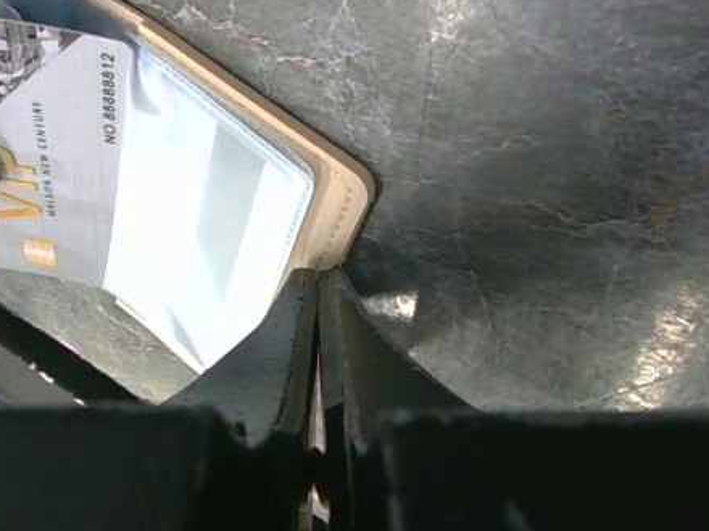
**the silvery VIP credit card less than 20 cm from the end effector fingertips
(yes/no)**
Yes

